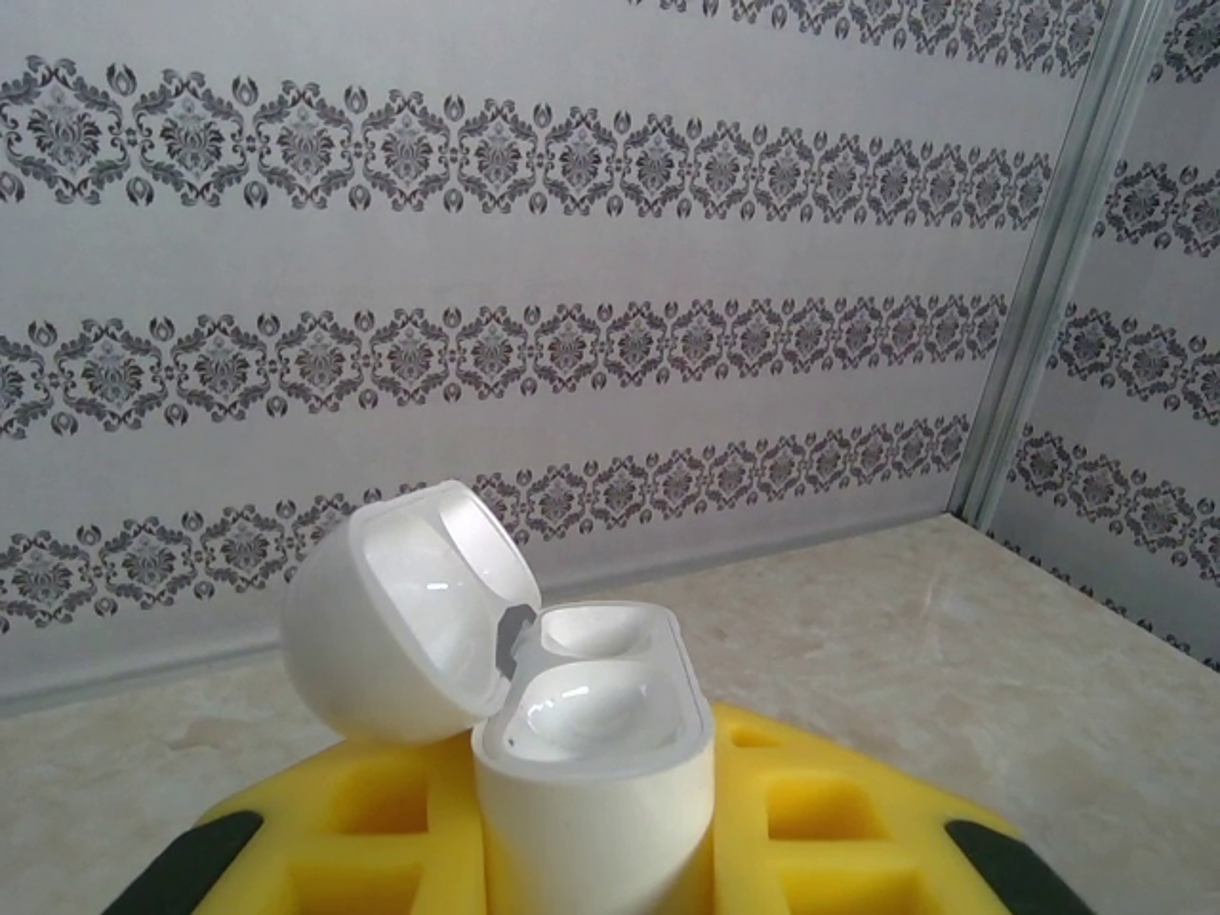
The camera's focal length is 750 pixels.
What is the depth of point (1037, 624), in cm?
64.8
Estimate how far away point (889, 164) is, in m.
0.633
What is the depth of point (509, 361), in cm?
55.8
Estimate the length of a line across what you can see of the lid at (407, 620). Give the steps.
Real span ~ 2.9 cm
Edges: (291, 679), (525, 562)
Span in pixels = sqrt((525 - 291)**2 + (679 - 562)**2) = 262 px
